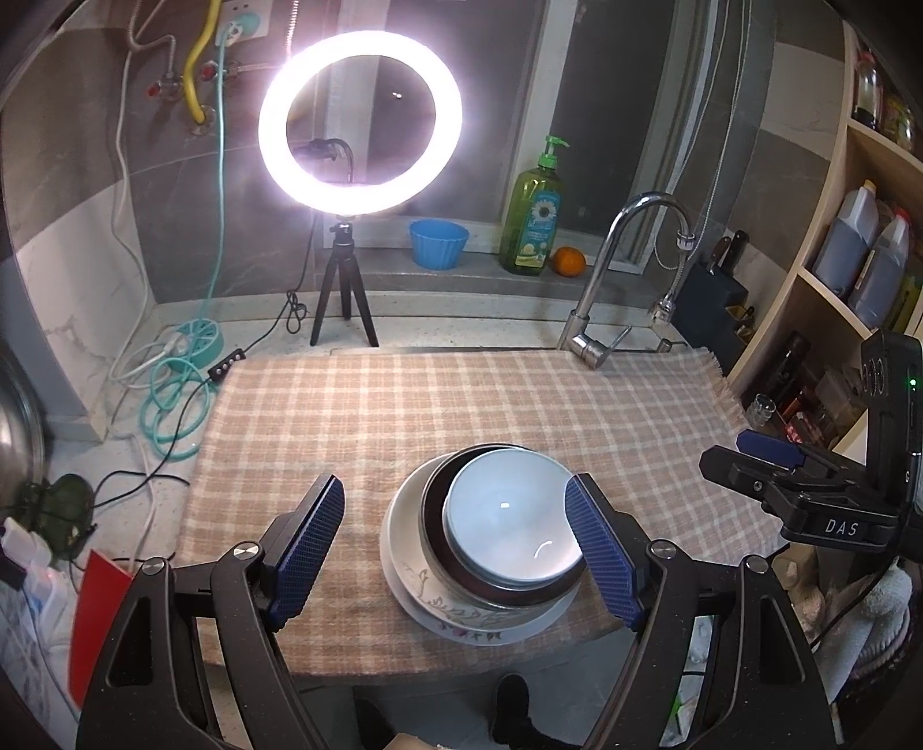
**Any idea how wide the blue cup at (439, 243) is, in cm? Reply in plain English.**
To fit around the blue cup at (439, 243), the fingers should spread 9.5 centimetres.

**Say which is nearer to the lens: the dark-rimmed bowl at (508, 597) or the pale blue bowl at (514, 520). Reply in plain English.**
Comparing the dark-rimmed bowl at (508, 597) and the pale blue bowl at (514, 520), the smaller distance from the camera belongs to the dark-rimmed bowl.

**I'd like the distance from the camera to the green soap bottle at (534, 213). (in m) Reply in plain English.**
From the viewpoint of this photo, the green soap bottle at (534, 213) is 0.574 metres away.

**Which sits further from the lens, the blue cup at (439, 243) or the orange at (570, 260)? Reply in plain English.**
Depth comparison of the orange at (570, 260) and the blue cup at (439, 243): the farther is the orange.

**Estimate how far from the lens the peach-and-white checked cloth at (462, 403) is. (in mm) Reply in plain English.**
Looking through the camera, the peach-and-white checked cloth at (462, 403) is about 469 millimetres away.

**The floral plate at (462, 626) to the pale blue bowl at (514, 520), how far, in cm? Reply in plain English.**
The distance separating the floral plate at (462, 626) and the pale blue bowl at (514, 520) is roughly 9.6 centimetres.

